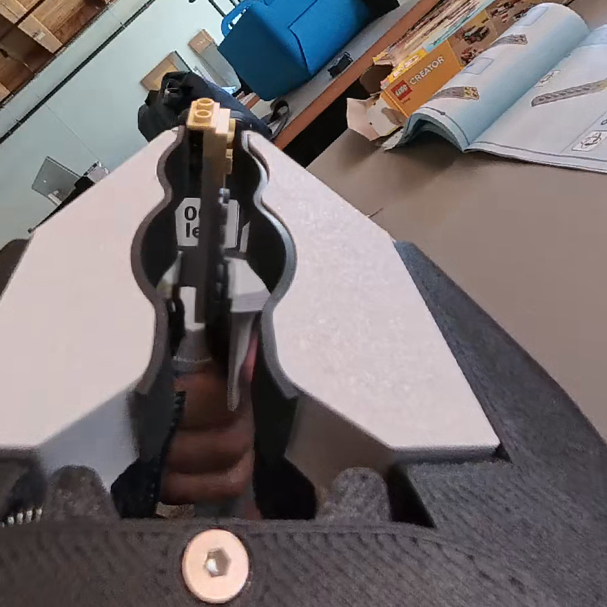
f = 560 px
Q: Along the viewing direction, how far away is point (491, 105)? Answer in a sentence.
A: The camera depth at point (491, 105) is 412 millimeters.
Q: I'd like the distance from the camera to point (221, 470). Answer in a sentence.
A: Relative to the camera, point (221, 470) sits at a depth of 273 millimeters.
Q: Which is farther away in this picture, point (563, 255) or point (388, 127)? Answer in a sentence.
A: Of point (563, 255) and point (388, 127), the more remote from the camera is point (388, 127).
Q: By how much does the camera's distance to point (433, 258) exceed its distance to point (148, 453)? Answer in a sentence.
A: In this image, point (433, 258) is behind point (148, 453) by roughly 273 millimeters.
Q: Determine the distance from point (221, 470) to point (433, 258). Answer in a sentence.
A: Taking depth into account, point (221, 470) and point (433, 258) are 176 millimeters apart.
Q: How far does the camera sit from point (426, 24)? Answer in a sentence.
A: Along the camera's viewing axis, point (426, 24) is 635 millimeters out.
